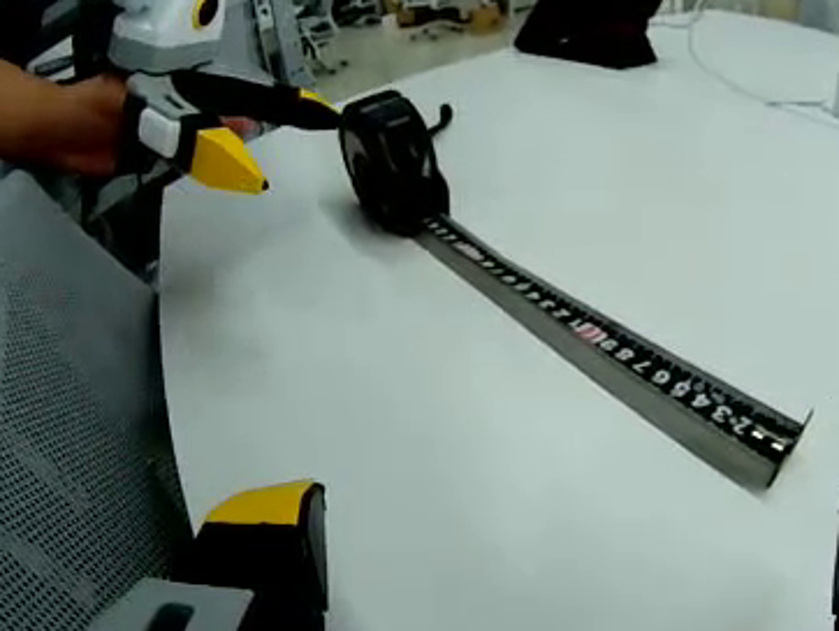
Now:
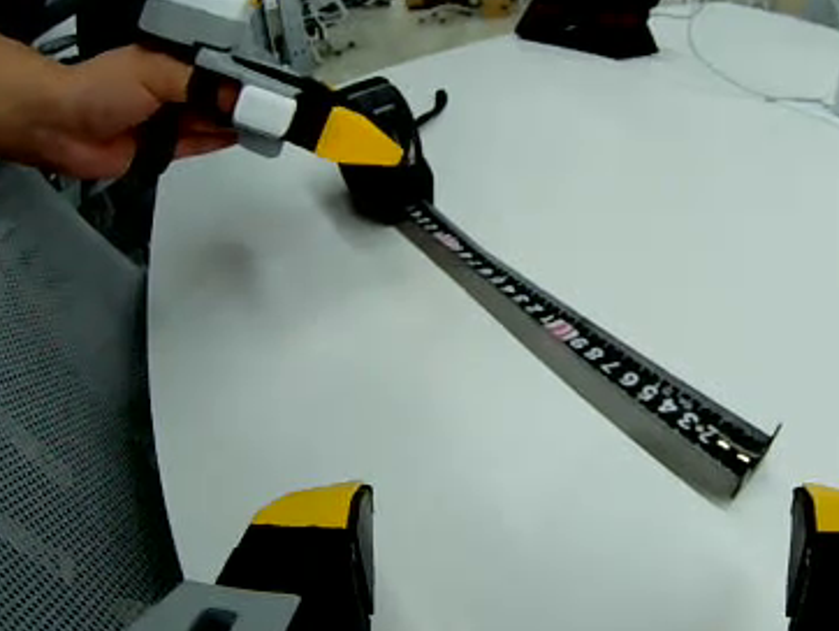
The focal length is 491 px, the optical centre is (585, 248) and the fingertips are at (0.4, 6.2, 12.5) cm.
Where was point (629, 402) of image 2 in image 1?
[663, 399]
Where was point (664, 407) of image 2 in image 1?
[697, 402]
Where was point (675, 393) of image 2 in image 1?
[707, 388]
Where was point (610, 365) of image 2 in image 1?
[641, 364]
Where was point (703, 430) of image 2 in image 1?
[737, 422]
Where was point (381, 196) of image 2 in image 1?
[396, 208]
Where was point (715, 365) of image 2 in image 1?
[740, 360]
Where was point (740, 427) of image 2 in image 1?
[772, 417]
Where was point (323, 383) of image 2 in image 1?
[347, 393]
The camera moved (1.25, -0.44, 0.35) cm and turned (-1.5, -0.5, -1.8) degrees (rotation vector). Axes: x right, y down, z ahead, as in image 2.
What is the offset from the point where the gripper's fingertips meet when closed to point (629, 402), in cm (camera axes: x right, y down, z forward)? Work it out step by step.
Match in image 1: (663, 399)
Lens distortion: small
Without the rotation = (663, 399) rotated by (1.5, 0.5, 1.8) degrees = (662, 388)
Parallax in x = 662 - 629 = 33 px
Pixels from centre = 662 - 585 = 77 px
Depth = (focal length * move right - pixels from centre * move ahead) / parallax = (491 * 1.25 - 77 * 0.35) / 33 = (613.75 - 26.95) / 33 = 586.8 / 33 = 17.8 cm
Right of the camera: about 1.7 cm
Down from the camera: about 5.8 cm
From the fingertips = (right, down, depth) - fingertips = (1.7, 5.8, 17.8) - (0.4, 6.2, 12.5) = (1.3, -0.4, 5.3) cm
Would the fingertips close on that exact spot? no
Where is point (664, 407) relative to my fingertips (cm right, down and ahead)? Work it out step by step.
Match in image 1: (697, 402)
Lens distortion: too large to triangulate
Estimated depth: about 17.8 cm
Right of the camera: about 3.0 cm
Down from the camera: about 6.0 cm
From the fingertips = (right, down, depth) - fingertips = (3.0, 6.0, 17.8) - (0.4, 6.2, 12.5) = (2.6, -0.2, 5.3) cm
Would the fingertips close on that exact spot? no
